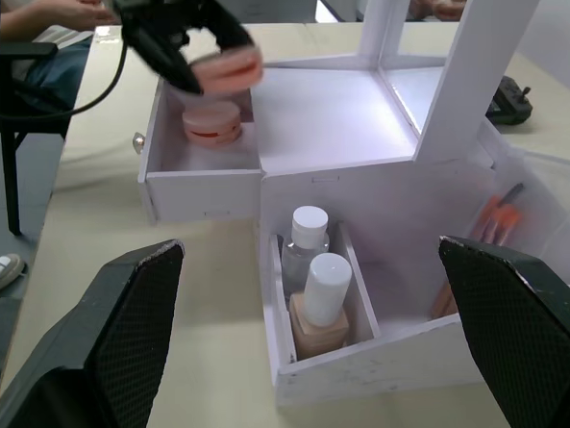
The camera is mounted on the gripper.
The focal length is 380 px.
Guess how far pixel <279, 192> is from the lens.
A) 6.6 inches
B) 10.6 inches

B) 10.6 inches

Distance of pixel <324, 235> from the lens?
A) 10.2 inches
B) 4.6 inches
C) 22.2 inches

A) 10.2 inches

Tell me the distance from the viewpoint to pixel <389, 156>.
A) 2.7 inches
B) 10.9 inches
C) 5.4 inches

B) 10.9 inches

